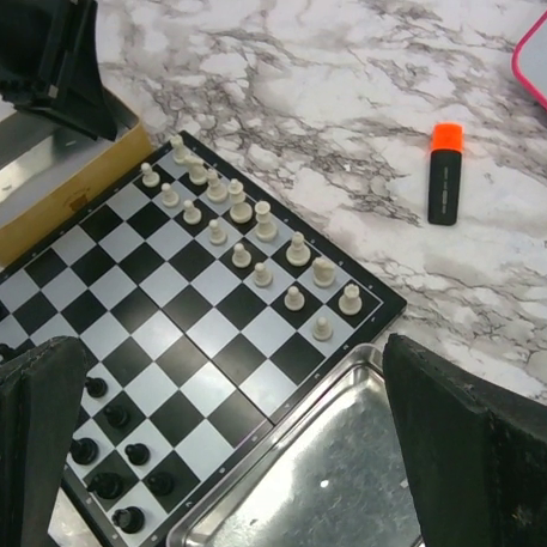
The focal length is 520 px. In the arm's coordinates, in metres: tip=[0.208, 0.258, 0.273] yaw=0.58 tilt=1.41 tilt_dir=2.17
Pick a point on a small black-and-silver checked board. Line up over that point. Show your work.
Small black-and-silver checked board: at (213, 358)
Going straight down, the gripper lands at: (287, 488)
Offset right in the picture ≈ -0.052 m
Offset up in the picture ≈ 0.095 m
Picture right, in the arm's axes = (cos(yaw), sin(yaw)) = (cos(0.58), sin(0.58)) = (0.836, 0.548)
Picture up, in the arm's axes = (-sin(yaw), cos(yaw)) = (-0.548, 0.836)
Move = offset right · picture right + offset up · picture up = -0.052 · (0.836, 0.548) + 0.095 · (-0.548, 0.836) = (-0.096, 0.051) m
Goal = tip + move = (0.208, 0.258) + (-0.096, 0.051) = (0.112, 0.309) m
Length of the move = √((-0.096)² + 0.051²) = 0.109 m
Already lined up (within 0.02 m)? 0.109 ≥ 0.02, so no
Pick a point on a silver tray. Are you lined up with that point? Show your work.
Silver tray: at (308, 505)
Going straight down, the gripper lands at: (287, 488)
Offset right in the picture ≈ 0.014 m
Offset up in the picture ≈ -0.012 m
Picture right, in the arm's axes = (cos(yaw), sin(yaw)) = (cos(0.58), sin(0.58)) = (0.836, 0.548)
Picture up, in the arm's axes = (-sin(yaw), cos(yaw)) = (-0.548, 0.836)
Move = offset right · picture right + offset up · picture up = 0.014 · (0.836, 0.548) + (-0.012) · (-0.548, 0.836) = (0.018, -0.002) m
Goal = tip + move = (0.208, 0.258) + (0.018, -0.002) = (0.226, 0.256) m
Length of the move = √(0.018² + (-0.002)²) = 0.018 m
Lined up (within 0.02 m)? 0.018 < 0.02, so yes
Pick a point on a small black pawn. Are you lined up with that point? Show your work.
Small black pawn: at (83, 456)
Going straight down, the gripper lands at: (287, 488)
Offset right in the picture ≈ -0.146 m
Offset up in the picture ≈ 0.023 m
Picture right, in the arm's axes = (cos(yaw), sin(yaw)) = (cos(0.58), sin(0.58)) = (0.836, 0.548)
Picture up, in the arm's axes = (-sin(yaw), cos(yaw)) = (-0.548, 0.836)
Move = offset right · picture right + offset up · picture up = -0.146 · (0.836, 0.548) + 0.023 · (-0.548, 0.836) = (-0.135, -0.061) m
Goal = tip + move = (0.208, 0.258) + (-0.135, -0.061) = (0.073, 0.197) m
Length of the move = √((-0.135)² + (-0.061)²) = 0.148 m
Lined up (within 0.02 m)? 0.148 ≥ 0.02, so no
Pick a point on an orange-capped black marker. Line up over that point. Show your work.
Orange-capped black marker: at (445, 143)
Going straight down, the gripper lands at: (287, 488)
Offset right in the picture ≈ 0.159 m
Offset up in the picture ≈ 0.288 m
Picture right, in the arm's axes = (cos(yaw), sin(yaw)) = (cos(0.58), sin(0.58)) = (0.836, 0.548)
Picture up, in the arm's axes = (-sin(yaw), cos(yaw)) = (-0.548, 0.836)
Move = offset right · picture right + offset up · picture up = 0.159 · (0.836, 0.548) + 0.288 · (-0.548, 0.836) = (-0.025, 0.328) m
Goal = tip + move = (0.208, 0.258) + (-0.025, 0.328) = (0.183, 0.586) m
Length of the move = √((-0.025)² + 0.328²) = 0.329 m
Already lined up (within 0.02 m)? 0.329 ≥ 0.02, so no
